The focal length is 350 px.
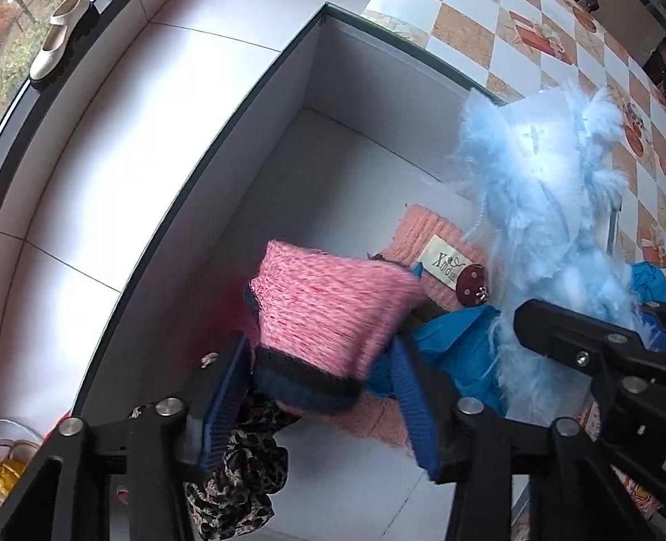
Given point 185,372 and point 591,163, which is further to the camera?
point 185,372

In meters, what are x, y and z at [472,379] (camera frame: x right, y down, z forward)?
(0.079, 0.062, 0.179)

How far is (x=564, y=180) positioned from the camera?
90 millimetres

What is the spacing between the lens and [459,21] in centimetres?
26.3

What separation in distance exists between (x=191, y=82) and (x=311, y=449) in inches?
35.10

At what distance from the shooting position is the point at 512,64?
0.273m

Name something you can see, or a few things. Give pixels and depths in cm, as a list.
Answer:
- blue cloth [457, 341]: 18.8 cm
- leopard-print cloth [243, 482]: 12.4 cm
- label [434, 245]: 20.9 cm
- open grey box [226, 138]: 11.7 cm
- pink knit hat [333, 312]: 11.6 cm

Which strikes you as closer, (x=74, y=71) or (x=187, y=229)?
(x=187, y=229)

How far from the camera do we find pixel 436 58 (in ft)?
0.447

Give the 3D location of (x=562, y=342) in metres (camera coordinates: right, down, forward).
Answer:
(0.073, 0.024, 0.092)

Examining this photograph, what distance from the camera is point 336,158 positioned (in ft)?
0.731

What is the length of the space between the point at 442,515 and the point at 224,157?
0.286m

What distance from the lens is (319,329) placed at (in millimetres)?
114

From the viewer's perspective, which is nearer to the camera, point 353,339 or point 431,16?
point 353,339

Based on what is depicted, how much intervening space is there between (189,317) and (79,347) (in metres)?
0.712

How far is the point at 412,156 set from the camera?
225 mm

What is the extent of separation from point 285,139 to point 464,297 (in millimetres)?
154

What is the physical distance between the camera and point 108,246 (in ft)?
2.238
